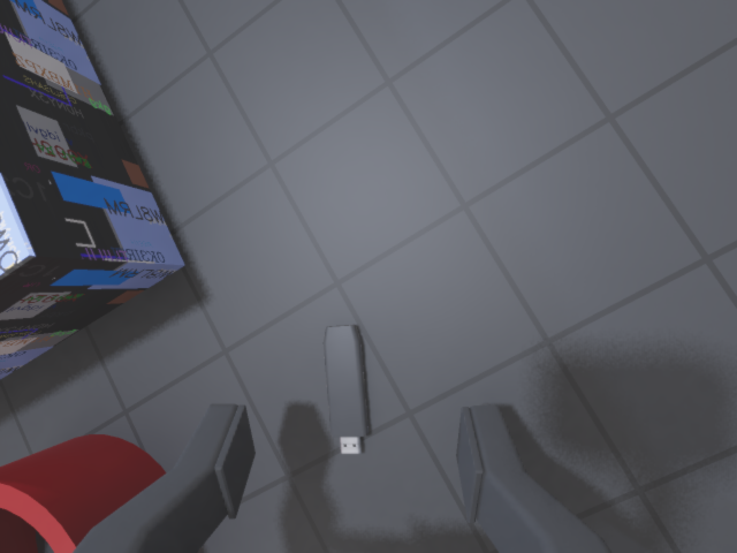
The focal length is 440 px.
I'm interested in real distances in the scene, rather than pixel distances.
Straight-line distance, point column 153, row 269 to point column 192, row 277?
1.7 cm
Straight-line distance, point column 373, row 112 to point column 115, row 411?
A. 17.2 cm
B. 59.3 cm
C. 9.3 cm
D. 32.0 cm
A
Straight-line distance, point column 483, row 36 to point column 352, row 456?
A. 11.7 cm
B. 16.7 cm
B
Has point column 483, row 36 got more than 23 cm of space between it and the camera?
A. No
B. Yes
A
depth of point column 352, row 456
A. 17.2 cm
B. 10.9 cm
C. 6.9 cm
A
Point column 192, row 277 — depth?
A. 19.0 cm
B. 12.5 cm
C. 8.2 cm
A
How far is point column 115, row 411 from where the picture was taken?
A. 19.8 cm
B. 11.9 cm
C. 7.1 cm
A
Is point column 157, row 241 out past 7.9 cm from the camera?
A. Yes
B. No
A
